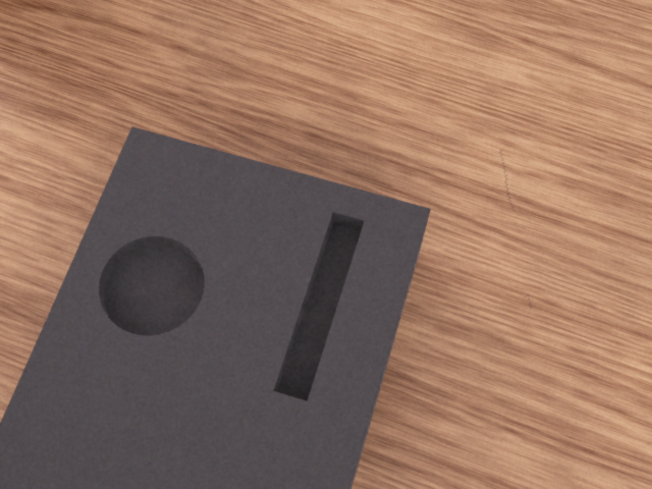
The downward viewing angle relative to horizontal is 68 degrees.
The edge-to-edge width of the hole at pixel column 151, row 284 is 32 mm.
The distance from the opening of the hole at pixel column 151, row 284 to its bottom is 7 mm.
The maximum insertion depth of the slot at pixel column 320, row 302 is 9 mm.
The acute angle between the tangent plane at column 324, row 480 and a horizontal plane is 0 degrees.
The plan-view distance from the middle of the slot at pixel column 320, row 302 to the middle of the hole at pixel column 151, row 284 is 52 mm.
